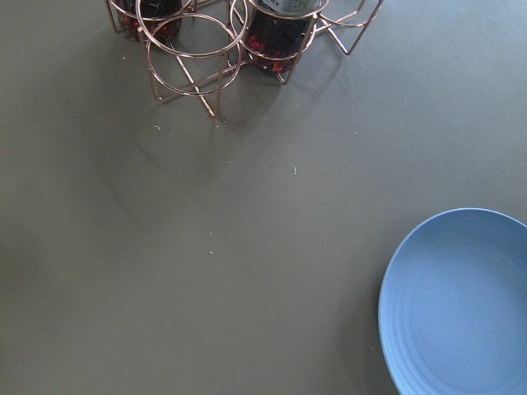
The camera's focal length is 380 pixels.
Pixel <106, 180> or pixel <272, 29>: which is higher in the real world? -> pixel <272, 29>
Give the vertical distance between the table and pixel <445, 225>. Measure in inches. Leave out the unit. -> 0.8
